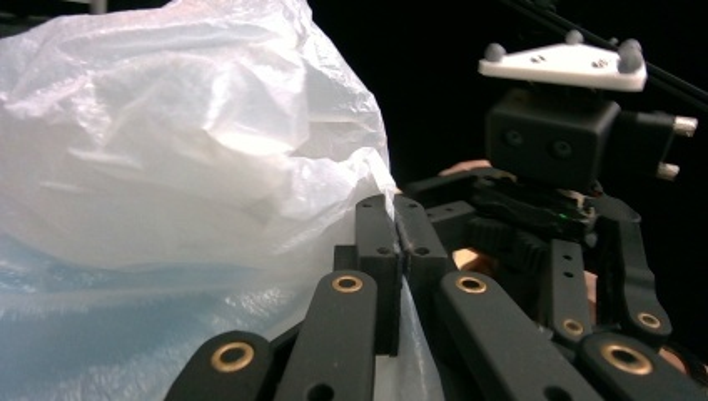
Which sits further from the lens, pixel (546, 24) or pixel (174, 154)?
pixel (546, 24)
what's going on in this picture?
a black gripper is pinching the edge of a crumpled, translucent white plastic bag, with another black gripper-like device next to it against a dark background.
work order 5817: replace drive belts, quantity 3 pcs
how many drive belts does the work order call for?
it calls for 3 pcs.
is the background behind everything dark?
yes, it's mostly black
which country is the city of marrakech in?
morocco
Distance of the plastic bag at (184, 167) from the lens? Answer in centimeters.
11.2 cm
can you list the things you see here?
there's a translucent white plastic bag, a black gripper with brass-colored rings, and a second black device with a white plate and grey balls on top.
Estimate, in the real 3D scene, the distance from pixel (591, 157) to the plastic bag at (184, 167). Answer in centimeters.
13.3 cm
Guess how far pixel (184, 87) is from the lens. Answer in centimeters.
11.5 cm
